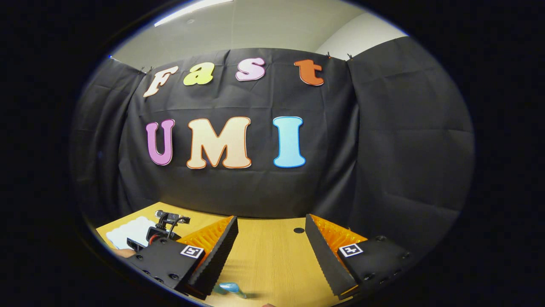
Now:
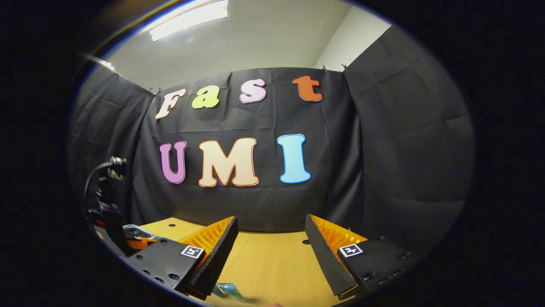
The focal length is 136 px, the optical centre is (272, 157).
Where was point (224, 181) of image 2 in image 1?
[214, 163]
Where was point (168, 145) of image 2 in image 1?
[155, 123]
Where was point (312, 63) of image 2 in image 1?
[316, 48]
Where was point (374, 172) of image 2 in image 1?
[368, 163]
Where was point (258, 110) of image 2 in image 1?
[255, 89]
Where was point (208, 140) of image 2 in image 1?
[198, 118]
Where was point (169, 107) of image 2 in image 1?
[159, 85]
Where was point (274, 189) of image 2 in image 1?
[267, 172]
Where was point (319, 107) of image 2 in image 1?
[319, 91]
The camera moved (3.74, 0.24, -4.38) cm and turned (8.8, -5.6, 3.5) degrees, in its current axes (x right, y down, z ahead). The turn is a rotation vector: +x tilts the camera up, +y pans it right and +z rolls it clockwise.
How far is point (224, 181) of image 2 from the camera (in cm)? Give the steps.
Match in image 1: (214, 163)
Lens distortion: small
With the camera's turn undone = (214, 163) rotated by (-8.8, 5.6, -3.5) degrees = (229, 187)
Shift in y = 187 − 181 = 6 px, too small to triangulate
Estimated depth ≈ 74.0 cm
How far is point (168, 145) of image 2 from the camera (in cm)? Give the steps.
Match in image 1: (155, 123)
Lens distortion: too large to triangulate
Estimated depth ≈ 77.0 cm
